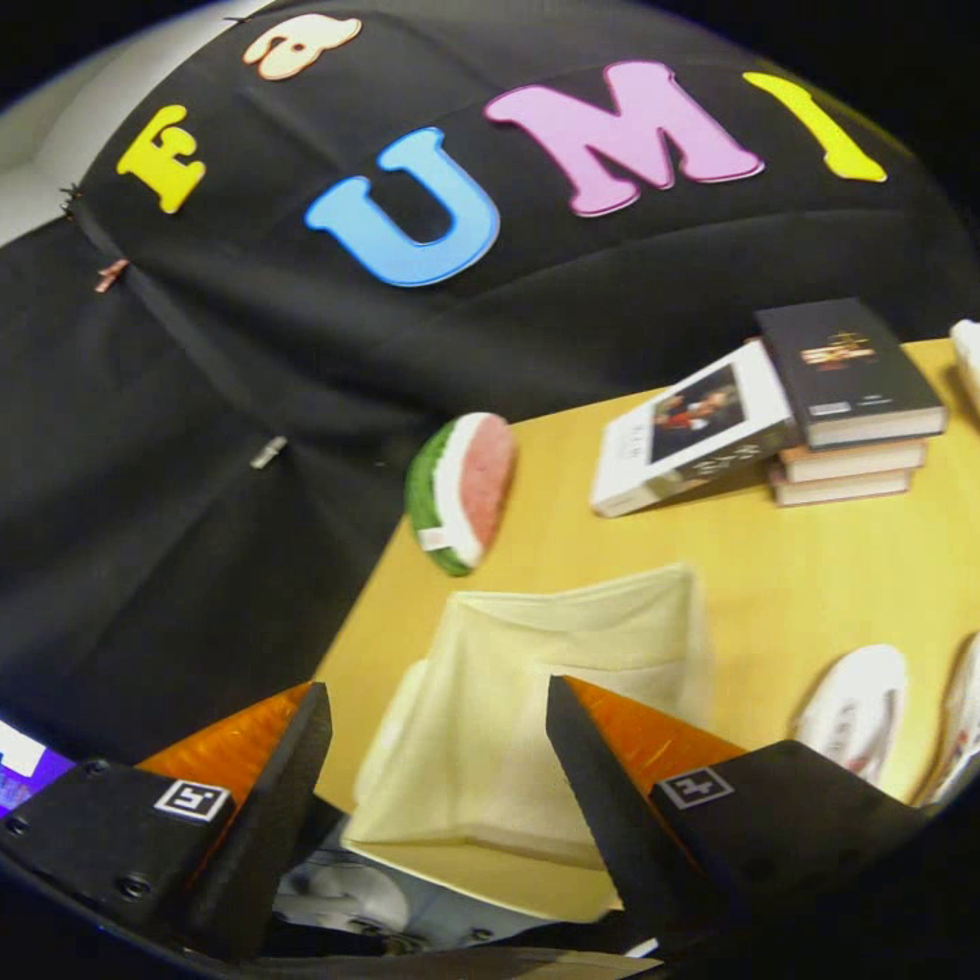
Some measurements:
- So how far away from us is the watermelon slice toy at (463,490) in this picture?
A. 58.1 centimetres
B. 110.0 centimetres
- A
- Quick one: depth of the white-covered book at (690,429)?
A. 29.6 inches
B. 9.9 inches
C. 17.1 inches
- C
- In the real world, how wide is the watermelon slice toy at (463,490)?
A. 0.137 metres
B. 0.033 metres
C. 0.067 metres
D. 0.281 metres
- A
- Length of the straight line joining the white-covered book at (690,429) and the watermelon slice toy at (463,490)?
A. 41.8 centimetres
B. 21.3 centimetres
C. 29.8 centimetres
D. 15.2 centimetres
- C
